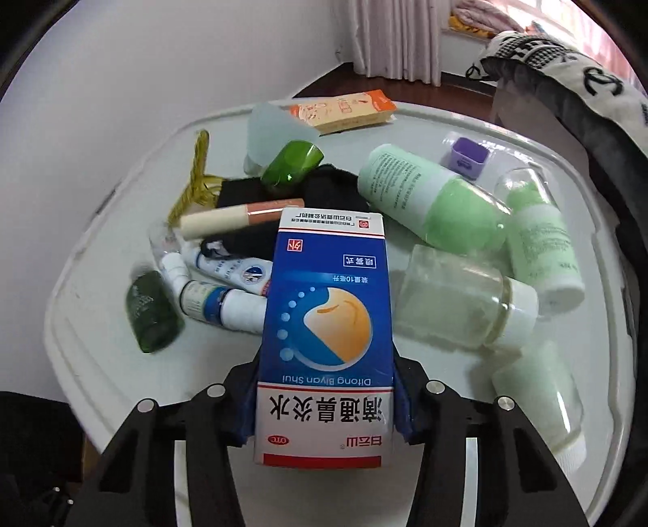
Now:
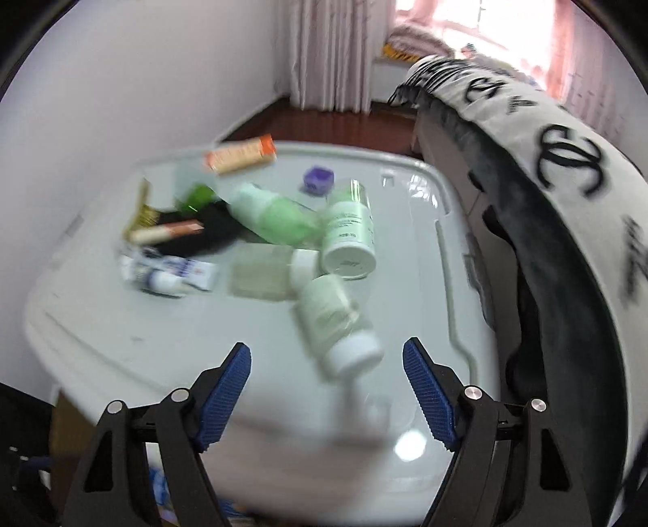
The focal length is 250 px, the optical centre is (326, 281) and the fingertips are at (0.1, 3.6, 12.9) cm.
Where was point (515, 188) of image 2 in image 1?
out of view
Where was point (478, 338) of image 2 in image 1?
[628, 402]
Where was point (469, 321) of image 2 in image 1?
[626, 382]
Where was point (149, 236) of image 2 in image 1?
[214, 223]
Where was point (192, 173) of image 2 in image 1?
[281, 128]
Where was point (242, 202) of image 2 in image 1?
[386, 175]
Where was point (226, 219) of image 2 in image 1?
[351, 200]
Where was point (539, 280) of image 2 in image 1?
out of view
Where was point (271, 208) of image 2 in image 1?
[446, 195]
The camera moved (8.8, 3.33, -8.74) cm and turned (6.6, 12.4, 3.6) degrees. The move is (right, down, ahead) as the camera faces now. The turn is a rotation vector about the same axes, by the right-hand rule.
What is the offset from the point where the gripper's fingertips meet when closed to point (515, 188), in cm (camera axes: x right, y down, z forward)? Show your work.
Same point in image 1: out of view, so can't triangulate
Depth by eye ≈ 19.1 cm
Right of the camera ≈ 19.7 cm
Down from the camera ≈ -9.6 cm
Offset = (right, down, depth) - fingertips = (19.7, -9.6, 19.1) - (0.1, 3.6, 12.9) = (19.6, -13.2, 6.2) cm
Between the fingers? no
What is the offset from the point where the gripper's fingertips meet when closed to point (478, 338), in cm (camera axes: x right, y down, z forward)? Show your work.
Same point in image 1: (628, 402)
Lens distortion: too large to triangulate
Depth by eye ≈ 18.4 cm
Right of the camera ≈ 13.3 cm
Down from the camera ≈ 5.0 cm
Offset = (right, down, depth) - fingertips = (13.3, 5.0, 18.4) - (0.1, 3.6, 12.9) = (13.2, 1.4, 5.5) cm
Between the fingers? no
